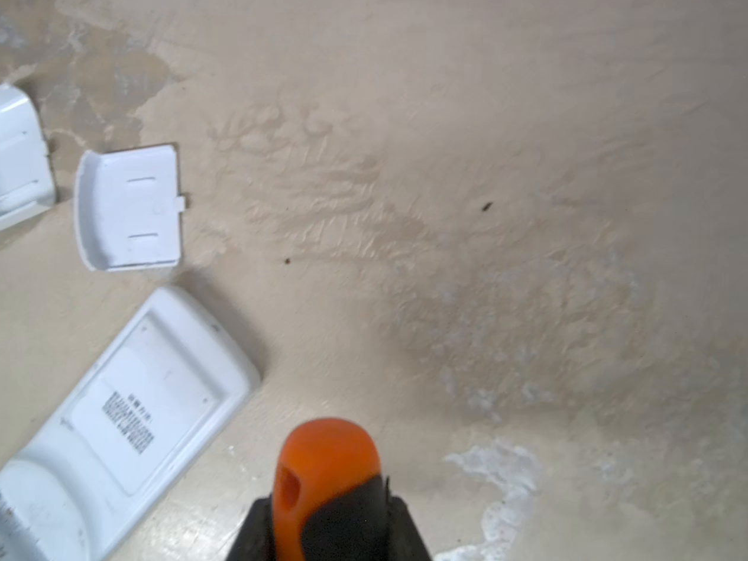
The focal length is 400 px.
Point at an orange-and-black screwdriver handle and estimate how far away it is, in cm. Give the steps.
Location: (329, 491)
Endpoints: (274, 538), (387, 540)
Span in the image = √((387 − 274)² + (540 − 538)²) = 113 px
Physical span ≈ 2.2 cm
Distance from the camera = focal length × physical span ÷ span in the image = 400 × 2.2 ÷ 113 = 7.8 cm
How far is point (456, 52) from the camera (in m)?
0.15
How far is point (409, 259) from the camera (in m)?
0.16
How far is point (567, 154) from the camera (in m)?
0.15
